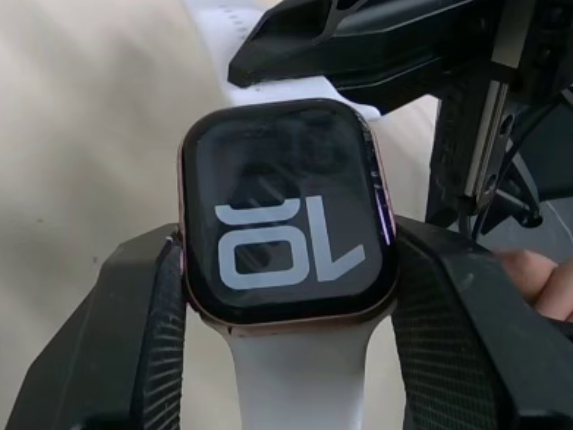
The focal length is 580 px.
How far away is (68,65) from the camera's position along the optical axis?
0.613 feet

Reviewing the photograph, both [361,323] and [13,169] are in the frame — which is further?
[13,169]

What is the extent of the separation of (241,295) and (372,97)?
5.8 cm

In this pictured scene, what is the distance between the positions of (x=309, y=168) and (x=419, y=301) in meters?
0.027

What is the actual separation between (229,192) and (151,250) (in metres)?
0.016

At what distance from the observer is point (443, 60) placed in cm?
13.3

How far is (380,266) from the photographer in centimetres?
8.8

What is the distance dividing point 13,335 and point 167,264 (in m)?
0.082

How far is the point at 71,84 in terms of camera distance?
185mm

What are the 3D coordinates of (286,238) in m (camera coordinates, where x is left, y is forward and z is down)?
(0.000, 0.090, 0.003)

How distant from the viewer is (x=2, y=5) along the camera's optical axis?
17.5 centimetres

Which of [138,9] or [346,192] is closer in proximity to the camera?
[346,192]

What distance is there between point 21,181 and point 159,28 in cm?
9.7

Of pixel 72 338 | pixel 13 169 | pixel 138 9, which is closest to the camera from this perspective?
pixel 72 338

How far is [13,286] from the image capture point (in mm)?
147

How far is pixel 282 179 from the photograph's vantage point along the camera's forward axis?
0.095m

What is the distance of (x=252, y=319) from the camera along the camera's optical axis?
84 millimetres

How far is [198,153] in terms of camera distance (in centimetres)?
9.8

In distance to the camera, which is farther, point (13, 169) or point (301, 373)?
point (13, 169)

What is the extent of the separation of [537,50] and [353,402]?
91 mm

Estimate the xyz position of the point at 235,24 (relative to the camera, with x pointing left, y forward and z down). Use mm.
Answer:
(14, 156, -53)

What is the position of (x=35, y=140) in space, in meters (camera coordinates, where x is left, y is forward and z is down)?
(0.076, 0.168, -0.023)

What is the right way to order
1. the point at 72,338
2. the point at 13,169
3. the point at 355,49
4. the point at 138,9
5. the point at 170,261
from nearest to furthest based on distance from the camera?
the point at 72,338, the point at 170,261, the point at 355,49, the point at 13,169, the point at 138,9
